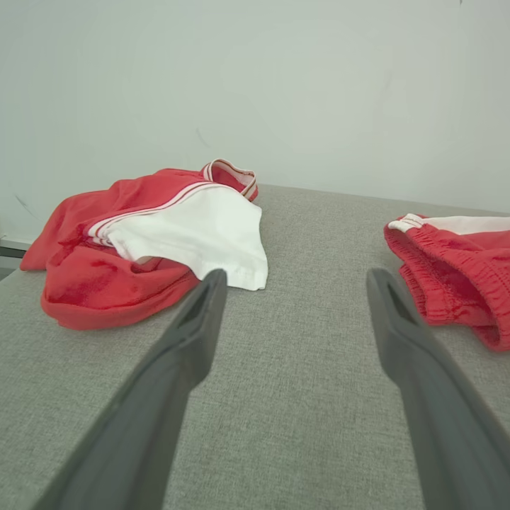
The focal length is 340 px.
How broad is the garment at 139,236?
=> Around 6.5 inches.
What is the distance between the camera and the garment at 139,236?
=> Around 9.9 inches.
